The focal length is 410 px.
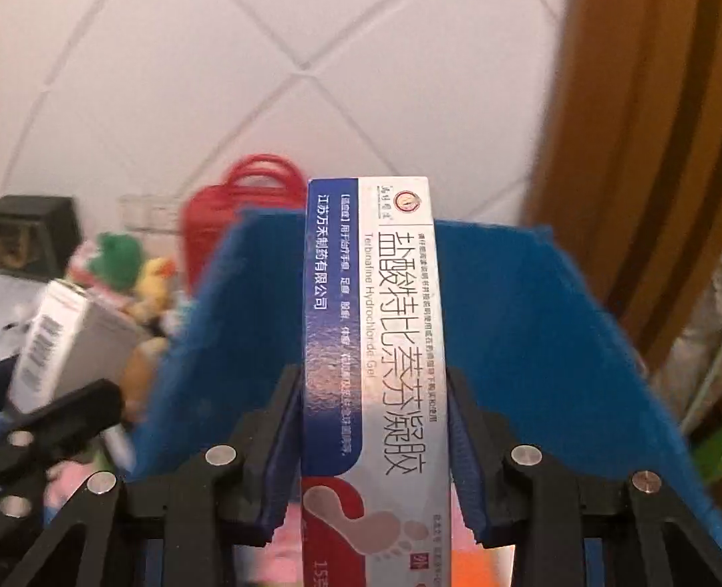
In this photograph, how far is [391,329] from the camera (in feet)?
0.38

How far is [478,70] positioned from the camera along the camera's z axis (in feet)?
1.89

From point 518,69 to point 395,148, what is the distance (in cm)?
25.5

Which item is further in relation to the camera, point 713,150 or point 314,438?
point 713,150

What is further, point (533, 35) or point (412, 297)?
point (533, 35)

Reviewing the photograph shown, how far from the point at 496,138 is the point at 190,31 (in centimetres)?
60.3

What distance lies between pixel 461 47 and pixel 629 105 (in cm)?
30.7

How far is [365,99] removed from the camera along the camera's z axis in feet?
2.13

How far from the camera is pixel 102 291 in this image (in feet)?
2.31

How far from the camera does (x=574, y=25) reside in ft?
1.61

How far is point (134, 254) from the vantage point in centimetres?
72.2

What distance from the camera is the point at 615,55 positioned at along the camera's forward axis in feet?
1.64

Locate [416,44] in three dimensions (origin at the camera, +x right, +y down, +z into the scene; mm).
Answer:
(87, -400, 576)

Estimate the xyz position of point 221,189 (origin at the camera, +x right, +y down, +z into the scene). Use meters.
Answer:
(-0.245, -0.178, 0.677)

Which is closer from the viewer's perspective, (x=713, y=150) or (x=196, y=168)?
(x=713, y=150)

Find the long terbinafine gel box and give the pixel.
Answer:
(373, 381)

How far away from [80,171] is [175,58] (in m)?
0.36

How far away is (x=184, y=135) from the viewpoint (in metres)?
0.73
